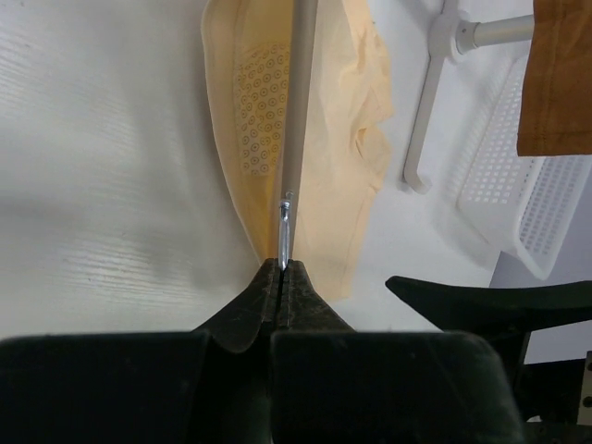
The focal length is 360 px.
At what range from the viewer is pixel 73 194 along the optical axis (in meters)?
0.220

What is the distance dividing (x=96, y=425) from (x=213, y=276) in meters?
0.279

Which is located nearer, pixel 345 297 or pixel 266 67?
pixel 266 67

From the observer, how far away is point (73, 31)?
20.2 centimetres

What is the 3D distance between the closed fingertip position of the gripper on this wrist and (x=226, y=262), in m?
0.167

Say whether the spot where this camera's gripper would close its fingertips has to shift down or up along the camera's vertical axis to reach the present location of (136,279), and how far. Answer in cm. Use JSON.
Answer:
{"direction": "down", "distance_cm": 2.2}

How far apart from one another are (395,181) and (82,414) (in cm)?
44.1

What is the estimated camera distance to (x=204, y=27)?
23.0cm

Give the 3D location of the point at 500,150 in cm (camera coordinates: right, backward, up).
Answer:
(30.2, -53.6, 11.5)

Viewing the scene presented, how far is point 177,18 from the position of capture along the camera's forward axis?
236 mm

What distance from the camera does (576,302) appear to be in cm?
19.7

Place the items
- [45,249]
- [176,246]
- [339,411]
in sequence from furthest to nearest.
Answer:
[176,246] > [45,249] > [339,411]

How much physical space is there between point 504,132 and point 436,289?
1.359ft

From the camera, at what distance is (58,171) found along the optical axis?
0.213 metres

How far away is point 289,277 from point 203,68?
19.9 centimetres

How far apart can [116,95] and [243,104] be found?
0.079 m

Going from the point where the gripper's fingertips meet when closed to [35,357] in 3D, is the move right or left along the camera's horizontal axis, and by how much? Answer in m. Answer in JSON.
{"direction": "left", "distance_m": 0.018}

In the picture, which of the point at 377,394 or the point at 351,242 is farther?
the point at 351,242

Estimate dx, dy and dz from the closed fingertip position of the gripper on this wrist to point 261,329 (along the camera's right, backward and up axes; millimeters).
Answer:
(-2, 71, -6)

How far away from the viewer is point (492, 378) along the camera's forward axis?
3.1 cm

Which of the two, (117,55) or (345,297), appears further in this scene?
(345,297)

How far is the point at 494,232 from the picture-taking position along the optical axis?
1.778 feet

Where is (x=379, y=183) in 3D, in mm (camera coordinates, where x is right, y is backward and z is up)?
(95, -422, 51)

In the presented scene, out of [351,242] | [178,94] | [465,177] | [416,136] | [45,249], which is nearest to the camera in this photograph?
[45,249]

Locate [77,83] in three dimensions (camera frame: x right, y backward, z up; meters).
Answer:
(-0.129, -0.209, 0.084)

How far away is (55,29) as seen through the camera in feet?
0.647

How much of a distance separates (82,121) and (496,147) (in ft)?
1.784
